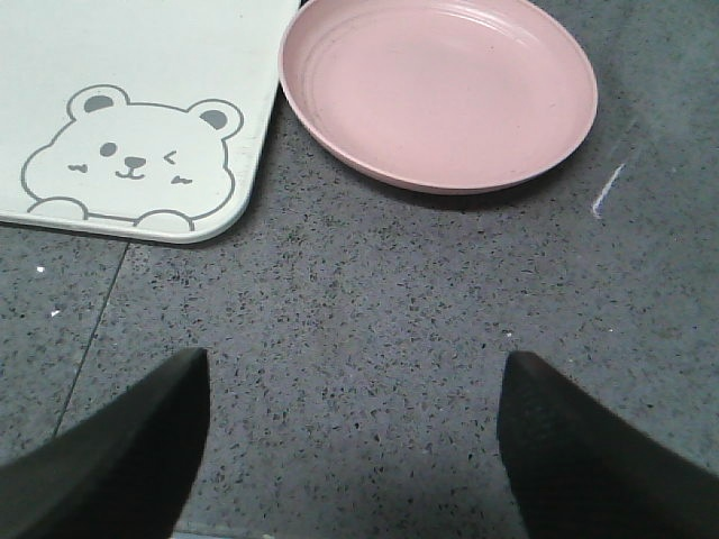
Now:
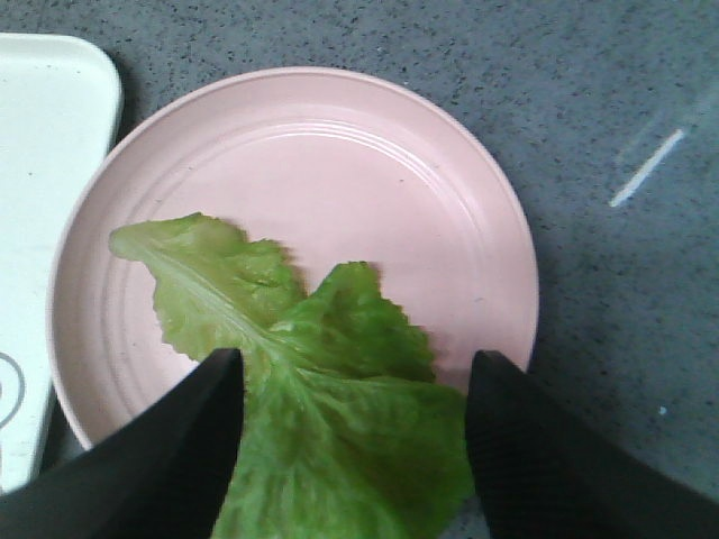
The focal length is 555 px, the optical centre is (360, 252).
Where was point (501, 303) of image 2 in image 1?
[568, 88]
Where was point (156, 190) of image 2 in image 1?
[334, 23]
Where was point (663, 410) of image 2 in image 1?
[675, 166]
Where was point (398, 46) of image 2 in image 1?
out of view
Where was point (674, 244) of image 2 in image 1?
[670, 87]
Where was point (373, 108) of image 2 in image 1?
out of view
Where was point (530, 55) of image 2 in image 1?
out of view
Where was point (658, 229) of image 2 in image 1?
[659, 80]
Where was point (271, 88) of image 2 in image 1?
out of view
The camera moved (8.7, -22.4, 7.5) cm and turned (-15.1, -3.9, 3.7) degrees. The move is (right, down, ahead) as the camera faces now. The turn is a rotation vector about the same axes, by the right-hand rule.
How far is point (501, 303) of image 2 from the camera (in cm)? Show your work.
Match in image 1: (568, 88)
Lens distortion: small
Corrected for the turn = (568, 88) rotated by (15.1, 3.9, -3.7) degrees = (625, -115)
Parallax in y = -115 - 303 = -418 px
Pixels from centre = -115 - 252 = -367 px
Depth = (focal length × move down - pixels from centre × move ahead) / parallax = (555 × (-22.4) - (-367) × 7.5) / (-418) = (-12432 - (-2752.5)) / (-418) = -9679.5 / (-418) = 23.2 cm
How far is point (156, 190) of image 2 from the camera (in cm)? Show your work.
Match in image 1: (334, 23)
Lens distortion: small
Corrected for the turn = (334, 23) rotated by (15.1, 3.9, -3.7) degrees = (348, -172)
Parallax in y = -172 - 190 = -362 px
Pixels from centre = -172 - 252 = -424 px
Depth = (focal length × move down - pixels from centre × move ahead) / parallax = (555 × (-22.4) - (-424) × 7.5) / (-362) = (-12432 - (-3180)) / (-362) = -9252 / (-362) = 25.6 cm
